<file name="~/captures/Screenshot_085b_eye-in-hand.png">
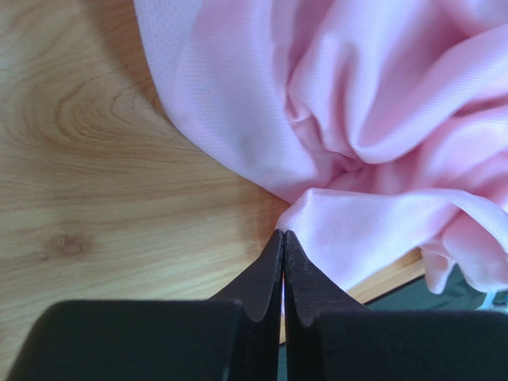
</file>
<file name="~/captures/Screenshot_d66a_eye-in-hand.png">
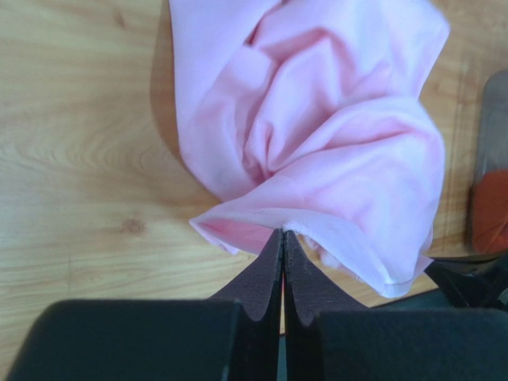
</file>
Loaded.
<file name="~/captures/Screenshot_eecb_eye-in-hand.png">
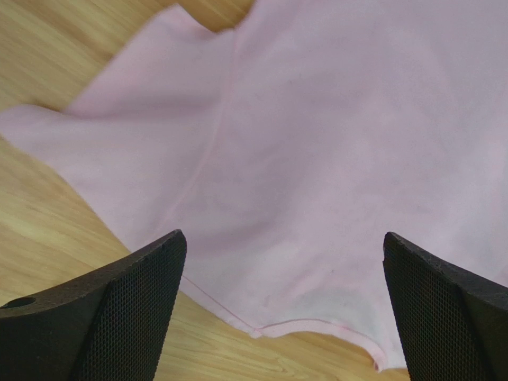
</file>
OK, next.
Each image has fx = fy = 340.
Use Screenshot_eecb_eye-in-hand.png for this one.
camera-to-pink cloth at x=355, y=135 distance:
31.4 cm.
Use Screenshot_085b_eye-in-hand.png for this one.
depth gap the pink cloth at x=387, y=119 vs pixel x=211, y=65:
2.2 cm.
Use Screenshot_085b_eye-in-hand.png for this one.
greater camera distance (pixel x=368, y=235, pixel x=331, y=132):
Pixel x=368, y=235.
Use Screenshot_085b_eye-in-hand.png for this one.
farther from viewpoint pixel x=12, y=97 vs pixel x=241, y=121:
Pixel x=241, y=121.
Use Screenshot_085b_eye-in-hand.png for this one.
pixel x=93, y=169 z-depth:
12.6 cm.
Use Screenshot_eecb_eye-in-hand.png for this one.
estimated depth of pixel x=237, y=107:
27.4 cm.
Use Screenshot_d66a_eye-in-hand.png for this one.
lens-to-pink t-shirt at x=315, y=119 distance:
28.3 cm.
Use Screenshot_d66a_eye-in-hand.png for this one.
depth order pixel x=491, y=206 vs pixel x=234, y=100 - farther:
Pixel x=491, y=206.
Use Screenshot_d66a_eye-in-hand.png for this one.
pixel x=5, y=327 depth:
22.9 cm.
